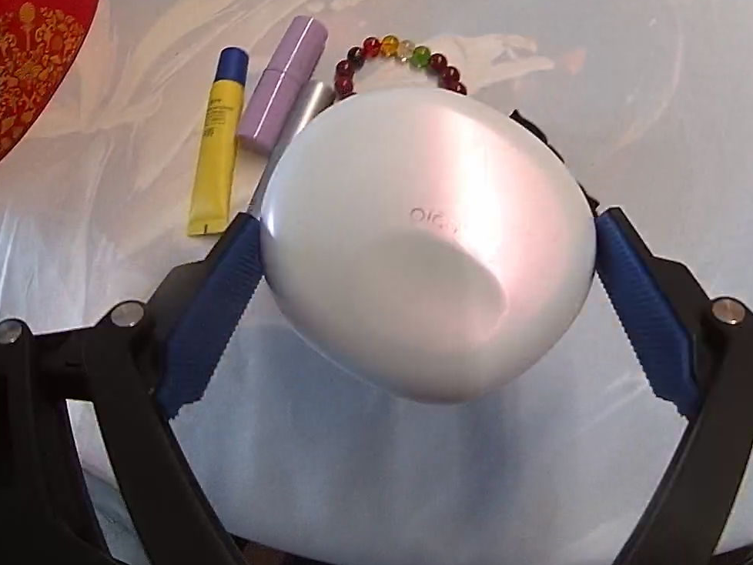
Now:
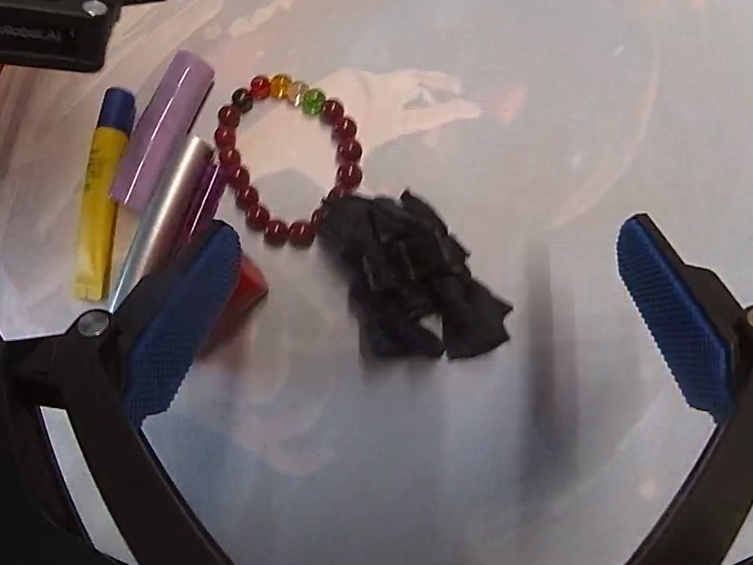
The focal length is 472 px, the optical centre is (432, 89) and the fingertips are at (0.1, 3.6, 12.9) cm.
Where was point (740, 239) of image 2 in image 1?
out of view
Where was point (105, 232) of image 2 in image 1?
[227, 172]
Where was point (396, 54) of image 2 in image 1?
[482, 23]
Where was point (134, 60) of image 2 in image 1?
[237, 31]
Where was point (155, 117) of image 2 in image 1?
[280, 66]
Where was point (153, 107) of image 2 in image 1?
[277, 59]
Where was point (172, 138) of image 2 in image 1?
[297, 84]
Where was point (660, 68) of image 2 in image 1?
[684, 36]
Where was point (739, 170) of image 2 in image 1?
[751, 110]
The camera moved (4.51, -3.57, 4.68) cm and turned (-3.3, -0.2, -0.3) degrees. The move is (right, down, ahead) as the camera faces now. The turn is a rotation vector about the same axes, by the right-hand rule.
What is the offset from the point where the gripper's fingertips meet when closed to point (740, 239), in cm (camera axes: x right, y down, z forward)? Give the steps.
Same point in image 1: out of view, so can't triangulate
Estimated depth ≈ 15.9 cm
Right of the camera ≈ 12.8 cm
Down from the camera ≈ 6.2 cm
From the fingertips = (right, down, depth) - fingertips = (12.8, 6.2, 15.9) - (0.1, 3.6, 12.9) = (12.7, 2.6, 3.0) cm
Would the fingertips close on that exact spot? no
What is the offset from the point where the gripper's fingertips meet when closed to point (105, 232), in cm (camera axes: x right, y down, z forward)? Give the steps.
Same point in image 1: (227, 172)
Lens distortion: too large to triangulate
Estimated depth ≈ 16.0 cm
Right of the camera ≈ -14.0 cm
Down from the camera ≈ 6.1 cm
From the fingertips = (right, down, depth) - fingertips = (-14.0, 6.1, 16.0) - (0.1, 3.6, 12.9) = (-14.1, 2.5, 3.1) cm
Would the fingertips close on that exact spot? no
